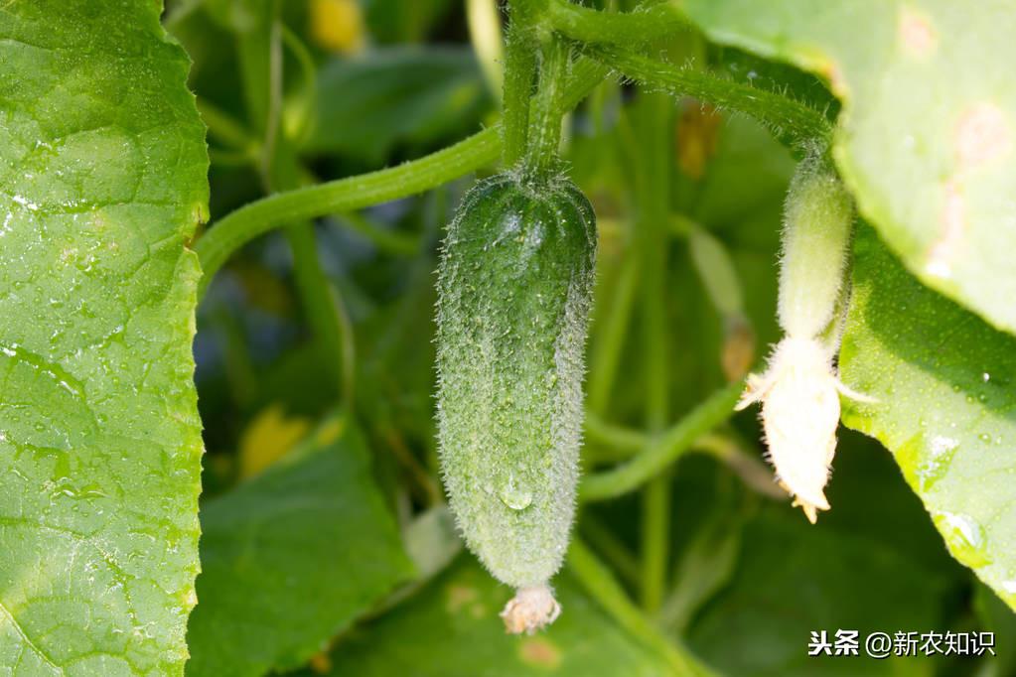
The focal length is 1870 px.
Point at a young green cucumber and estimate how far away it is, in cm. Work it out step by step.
Position in the image: (514, 376)
Edges: (514, 178), (514, 628)
Size in pixels = 628 - 178 = 450 px
Actual size ~ 8.5 cm
Depth = focal length * actual size / size in pixels = 1870 * 8.5 / 450 = 35.3 cm
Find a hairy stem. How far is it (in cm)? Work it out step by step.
Position in the image: (364, 185)
Edges: (197, 252), (606, 75)
Size in pixels = sqrt((606 - 197)**2 + (252 - 75)**2) = 446 px
Actual size ~ 9.1 cm
Depth = focal length * actual size / size in pixels = 1870 * 9.1 / 446 = 38.2 cm
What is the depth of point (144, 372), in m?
0.354
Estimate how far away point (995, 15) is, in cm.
31.4
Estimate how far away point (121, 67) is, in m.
0.358
